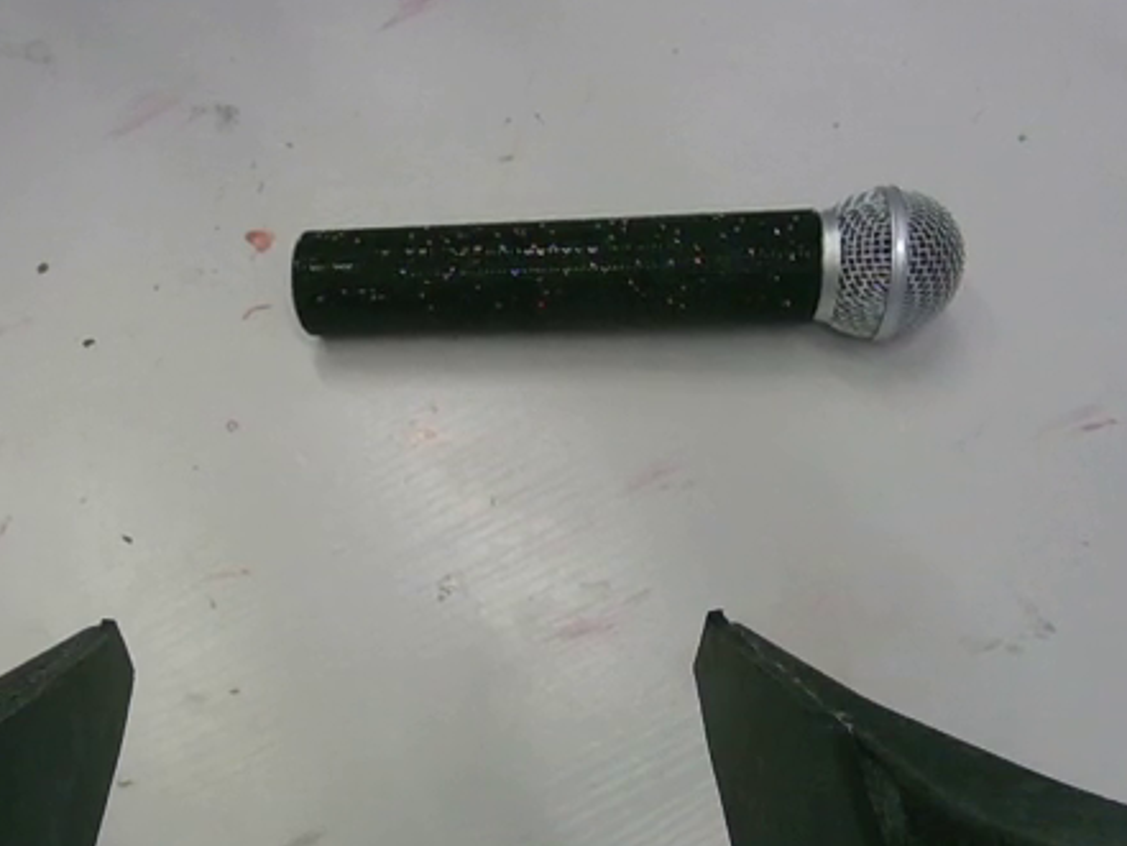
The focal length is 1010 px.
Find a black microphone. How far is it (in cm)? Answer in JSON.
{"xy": [867, 269], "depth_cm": 32.6}
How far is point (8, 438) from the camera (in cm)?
39.3
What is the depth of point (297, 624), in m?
0.348
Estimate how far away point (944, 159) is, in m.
0.389
